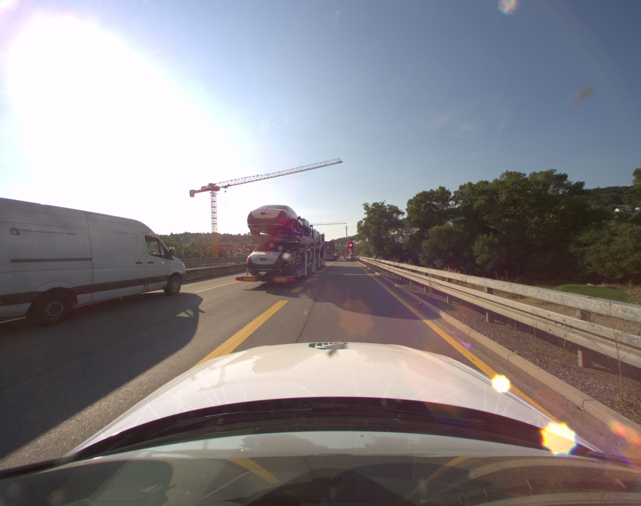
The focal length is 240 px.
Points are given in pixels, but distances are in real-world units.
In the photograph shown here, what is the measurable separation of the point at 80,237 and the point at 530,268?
82.9 meters

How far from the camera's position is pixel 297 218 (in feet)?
41.4

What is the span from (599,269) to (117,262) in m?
80.2

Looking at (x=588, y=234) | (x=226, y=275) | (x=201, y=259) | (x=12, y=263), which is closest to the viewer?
(x=12, y=263)

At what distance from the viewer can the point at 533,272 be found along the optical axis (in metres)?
61.9

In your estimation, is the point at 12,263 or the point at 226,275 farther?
the point at 226,275

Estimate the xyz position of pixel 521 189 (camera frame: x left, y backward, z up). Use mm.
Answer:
(-53911, -65832, 16951)

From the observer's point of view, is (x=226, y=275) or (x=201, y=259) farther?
(x=201, y=259)

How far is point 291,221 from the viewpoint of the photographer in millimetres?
10812

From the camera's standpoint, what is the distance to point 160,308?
21.9ft

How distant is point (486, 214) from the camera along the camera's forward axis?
76443 millimetres

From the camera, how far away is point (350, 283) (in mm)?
11779

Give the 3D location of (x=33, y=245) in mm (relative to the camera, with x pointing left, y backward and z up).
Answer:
(5863, -4829, 120)

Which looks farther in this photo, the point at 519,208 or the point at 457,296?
the point at 519,208

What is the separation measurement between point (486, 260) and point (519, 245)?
1265cm

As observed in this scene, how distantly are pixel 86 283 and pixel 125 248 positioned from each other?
138 cm

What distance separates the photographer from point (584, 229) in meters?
57.3

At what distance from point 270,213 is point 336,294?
421cm

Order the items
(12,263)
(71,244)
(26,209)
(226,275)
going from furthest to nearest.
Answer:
(226,275) > (71,244) > (26,209) > (12,263)

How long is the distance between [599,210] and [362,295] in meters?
95.2

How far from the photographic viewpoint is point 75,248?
558cm

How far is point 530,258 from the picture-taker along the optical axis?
63.5 metres

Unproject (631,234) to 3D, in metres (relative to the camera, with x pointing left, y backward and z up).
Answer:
(-63.35, -49.62, 3.42)
